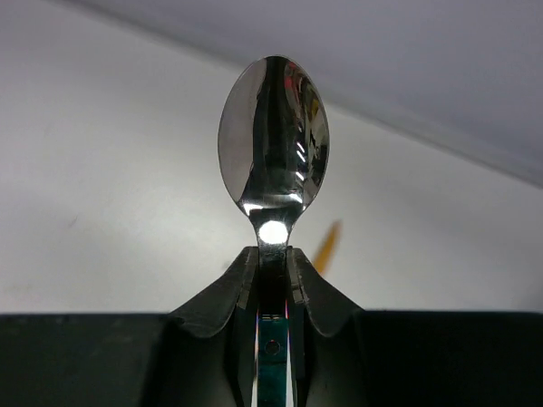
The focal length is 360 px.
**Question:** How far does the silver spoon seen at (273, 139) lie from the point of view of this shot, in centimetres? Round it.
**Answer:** Estimated at 12cm.

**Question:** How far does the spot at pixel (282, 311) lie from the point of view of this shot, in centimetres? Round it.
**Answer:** Estimated at 12cm.

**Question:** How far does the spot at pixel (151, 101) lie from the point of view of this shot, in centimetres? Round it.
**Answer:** Estimated at 48cm.

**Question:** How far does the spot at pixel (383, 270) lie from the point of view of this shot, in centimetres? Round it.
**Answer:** Estimated at 43cm.

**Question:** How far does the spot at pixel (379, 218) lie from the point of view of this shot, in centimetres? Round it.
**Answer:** Estimated at 45cm.

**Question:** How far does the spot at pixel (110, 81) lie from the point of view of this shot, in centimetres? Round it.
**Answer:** Estimated at 49cm.

